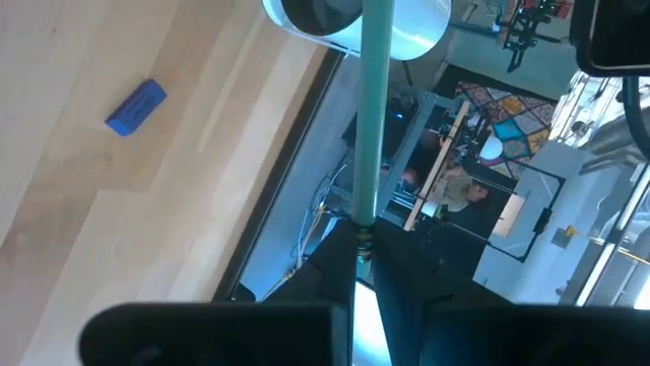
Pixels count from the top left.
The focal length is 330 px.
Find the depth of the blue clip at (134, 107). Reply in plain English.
From the viewpoint of this photo, the blue clip at (134, 107) is 0.26 meters away.
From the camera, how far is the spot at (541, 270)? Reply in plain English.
The camera is separated from the spot at (541, 270) by 2.82 meters.
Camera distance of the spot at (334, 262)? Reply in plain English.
The photo places the spot at (334, 262) at a depth of 0.07 meters.
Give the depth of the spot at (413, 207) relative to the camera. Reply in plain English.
In camera coordinates, the spot at (413, 207) has a depth of 2.55 meters.
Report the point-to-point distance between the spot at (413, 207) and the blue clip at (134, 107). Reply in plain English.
The 3D distance between the spot at (413, 207) and the blue clip at (134, 107) comes to 2.46 meters.
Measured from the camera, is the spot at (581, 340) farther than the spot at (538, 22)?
no
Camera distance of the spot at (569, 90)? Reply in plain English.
From the viewpoint of this photo, the spot at (569, 90) is 3.07 meters away.
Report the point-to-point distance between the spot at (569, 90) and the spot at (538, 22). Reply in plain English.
Measured in 3D, the distance from the spot at (569, 90) to the spot at (538, 22) is 0.74 meters.
